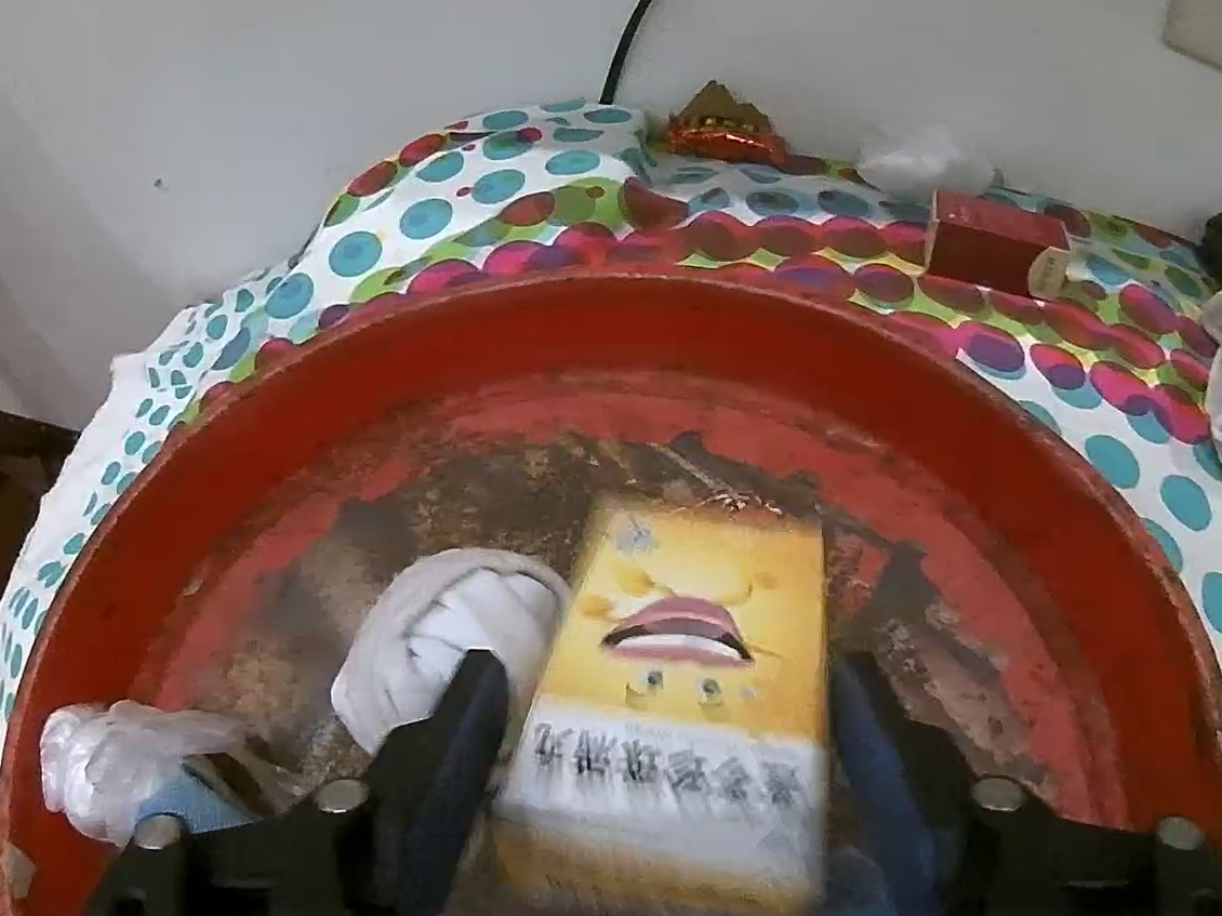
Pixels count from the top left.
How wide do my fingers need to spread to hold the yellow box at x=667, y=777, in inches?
It measures about 2.0 in.

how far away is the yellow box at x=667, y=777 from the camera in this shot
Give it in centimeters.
Somewhere near 9.9 cm.

